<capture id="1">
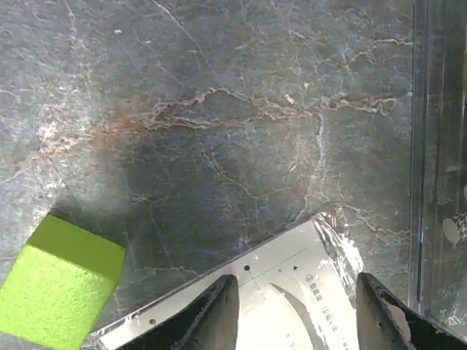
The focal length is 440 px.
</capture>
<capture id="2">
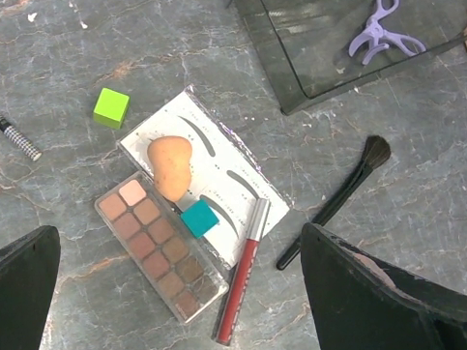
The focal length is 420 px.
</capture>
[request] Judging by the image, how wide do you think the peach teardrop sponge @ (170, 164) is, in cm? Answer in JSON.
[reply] {"answer_cm": 3.4}
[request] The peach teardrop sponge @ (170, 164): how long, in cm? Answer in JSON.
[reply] {"answer_cm": 5.5}
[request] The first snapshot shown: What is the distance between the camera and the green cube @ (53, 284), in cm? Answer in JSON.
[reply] {"answer_cm": 11.1}
